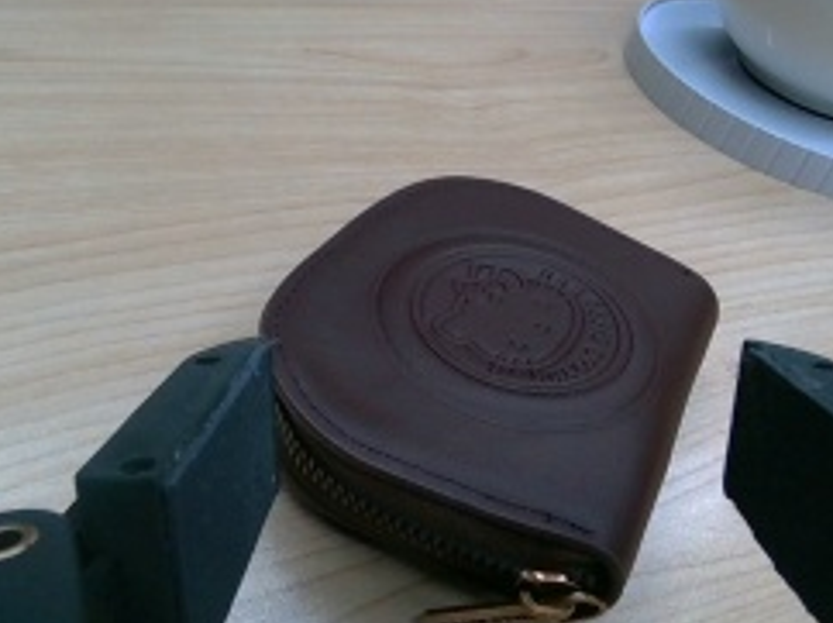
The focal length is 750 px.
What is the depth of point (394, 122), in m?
0.27
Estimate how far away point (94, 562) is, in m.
0.07
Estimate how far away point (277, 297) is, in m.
0.15
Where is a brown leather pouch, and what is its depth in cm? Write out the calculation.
Pixel: (490, 332)
Edge pixels: (279, 342), (664, 470)
Apparent size = sqrt((664 - 279)**2 + (470 - 342)**2) = 406 px
Real size ~ 7.8 cm
Distance from the camera = focal length * real size / apparent size = 750 * 7.8 / 406 = 14.4 cm
